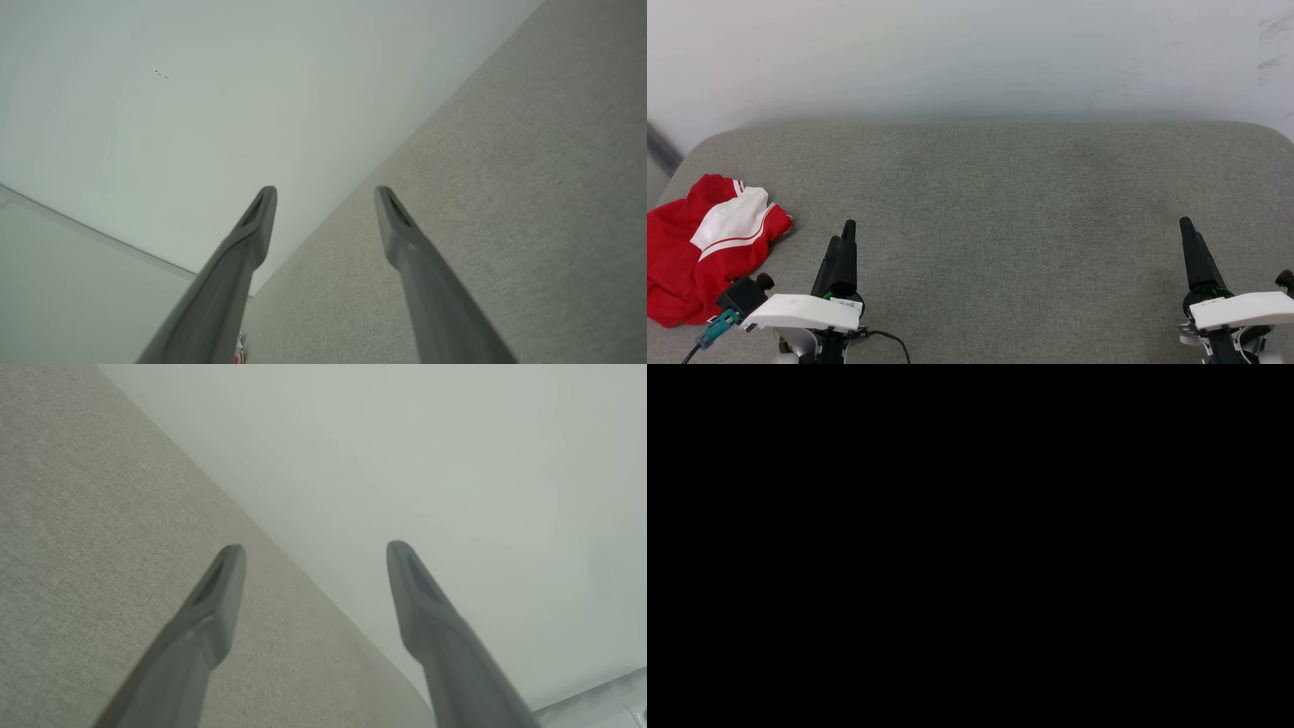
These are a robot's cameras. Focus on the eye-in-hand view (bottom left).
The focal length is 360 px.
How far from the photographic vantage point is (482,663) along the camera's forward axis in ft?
0.223

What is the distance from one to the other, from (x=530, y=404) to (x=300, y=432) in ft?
1.325

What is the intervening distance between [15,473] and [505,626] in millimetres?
991

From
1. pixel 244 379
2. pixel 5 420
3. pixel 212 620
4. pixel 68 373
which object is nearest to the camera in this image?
pixel 212 620

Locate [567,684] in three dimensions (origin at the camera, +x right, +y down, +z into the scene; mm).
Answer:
(754, 430, 1087)

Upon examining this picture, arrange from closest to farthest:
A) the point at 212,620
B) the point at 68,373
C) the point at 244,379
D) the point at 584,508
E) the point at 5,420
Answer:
the point at 212,620, the point at 5,420, the point at 68,373, the point at 244,379, the point at 584,508

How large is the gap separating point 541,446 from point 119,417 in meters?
0.677

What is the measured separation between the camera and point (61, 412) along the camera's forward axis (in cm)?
28.1

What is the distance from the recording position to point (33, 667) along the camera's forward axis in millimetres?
176

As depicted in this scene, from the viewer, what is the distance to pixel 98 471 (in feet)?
0.915

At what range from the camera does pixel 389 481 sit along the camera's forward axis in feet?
2.178

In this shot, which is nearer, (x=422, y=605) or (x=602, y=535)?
(x=422, y=605)

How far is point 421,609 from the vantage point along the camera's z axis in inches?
3.19

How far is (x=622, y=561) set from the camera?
815mm

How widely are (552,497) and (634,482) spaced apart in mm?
178

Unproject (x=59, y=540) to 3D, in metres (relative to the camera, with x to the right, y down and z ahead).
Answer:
(-0.164, -0.004, 0.221)

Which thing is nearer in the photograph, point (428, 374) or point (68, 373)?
point (68, 373)

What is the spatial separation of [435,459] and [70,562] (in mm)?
582

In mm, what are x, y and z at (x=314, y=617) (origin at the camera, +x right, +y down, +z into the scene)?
(-12, 92, 471)

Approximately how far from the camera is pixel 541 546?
777 millimetres

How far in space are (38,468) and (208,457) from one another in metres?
0.396

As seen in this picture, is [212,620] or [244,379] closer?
[212,620]

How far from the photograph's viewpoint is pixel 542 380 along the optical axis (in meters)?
0.575
